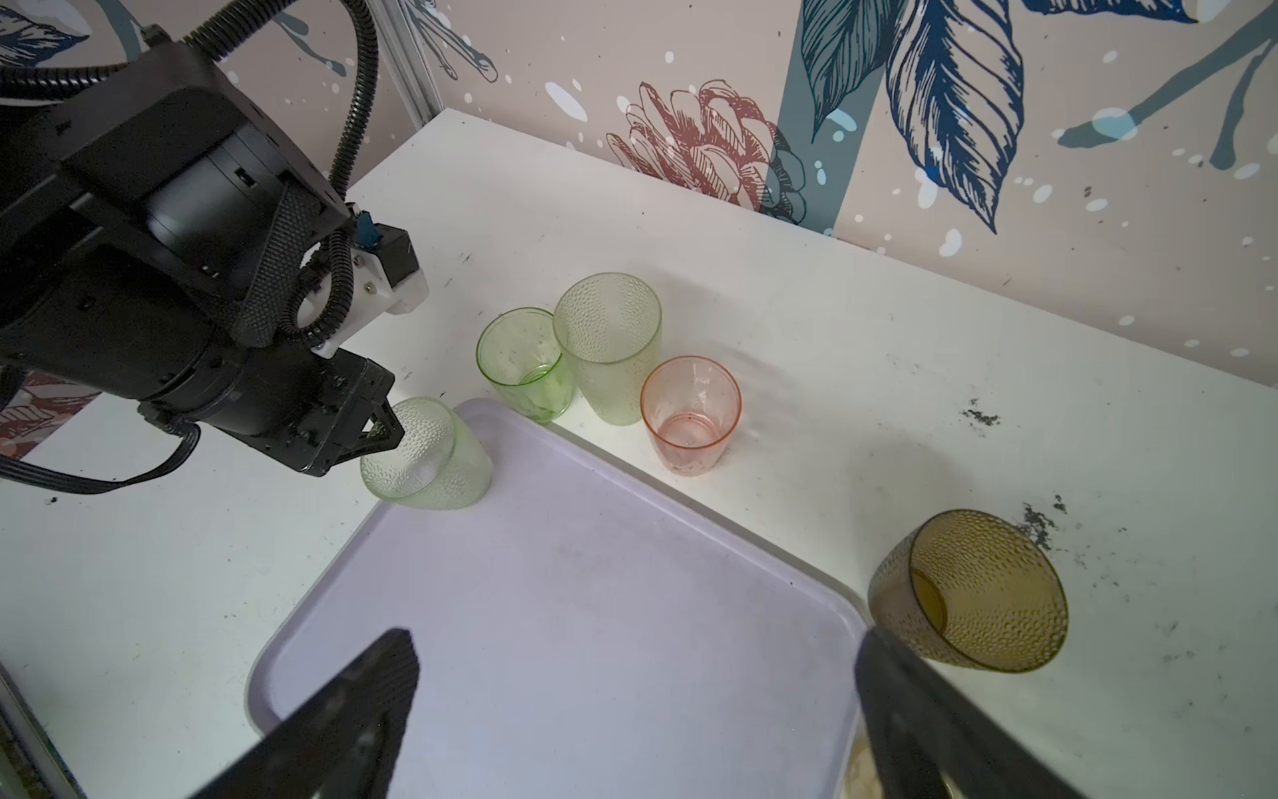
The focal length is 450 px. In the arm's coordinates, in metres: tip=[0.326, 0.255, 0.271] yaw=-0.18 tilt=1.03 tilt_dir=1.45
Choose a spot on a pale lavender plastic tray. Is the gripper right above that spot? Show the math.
Pale lavender plastic tray: at (636, 661)
Where the gripper would land: (667, 678)
Error right in the picture ≈ -0.021 m
Error up in the picture ≈ 0.009 m
Picture right, in the arm's axes = (cos(yaw), sin(yaw)) = (cos(-0.18), sin(-0.18)) = (0.984, -0.179)
Picture up, in the arm's axes = (-sin(yaw), cos(yaw)) = (0.179, 0.984)
Move = error right × picture right + error up × picture up = -0.021 × (0.984, -0.179) + 0.009 × (0.179, 0.984) = (-0.019, 0.013) m
New position = tip + move = (0.326, 0.255) + (-0.019, 0.013) = (0.307, 0.268) m
Distance to move = √((-0.019)² + 0.013²) = 0.023 m
Lined up (within 0.02 m)? 0.023 ≥ 0.02, so no
